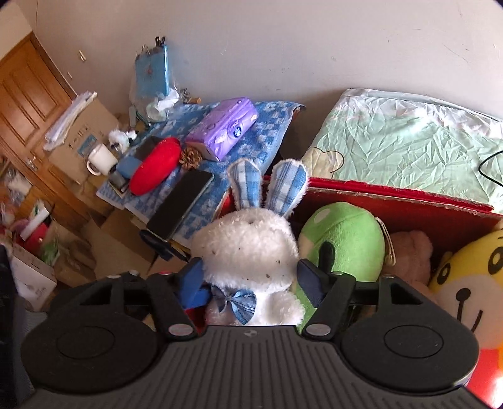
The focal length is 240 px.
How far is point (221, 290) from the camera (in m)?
0.154
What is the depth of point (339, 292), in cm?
7.6
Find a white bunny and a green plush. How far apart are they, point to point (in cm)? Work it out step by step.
White bunny: pixel (248, 252), depth: about 15.0 cm
Green plush: pixel (350, 227), depth: about 14.9 cm
Gap in the image plane: about 7.0 cm
Depth gap = 15.0 - 14.9 = 0.1 cm
Total distance = sqrt(gap in the image plane^2 + depth gap^2) = sqrt(7.0^2 + 0.1^2) = 7.0 cm
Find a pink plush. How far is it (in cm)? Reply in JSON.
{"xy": [412, 246], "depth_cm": 15.1}
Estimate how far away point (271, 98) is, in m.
0.642
